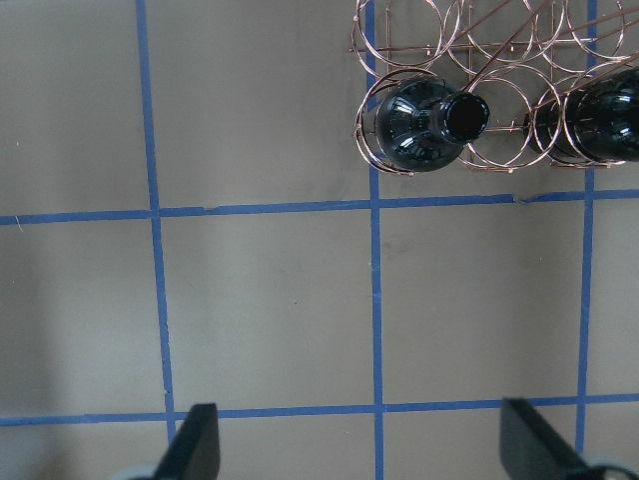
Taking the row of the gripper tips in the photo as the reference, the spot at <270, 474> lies below it.
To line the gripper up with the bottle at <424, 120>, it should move 57 mm right and 120 mm up.
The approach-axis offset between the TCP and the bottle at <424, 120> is 166 mm.
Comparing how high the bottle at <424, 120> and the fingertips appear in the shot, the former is higher.
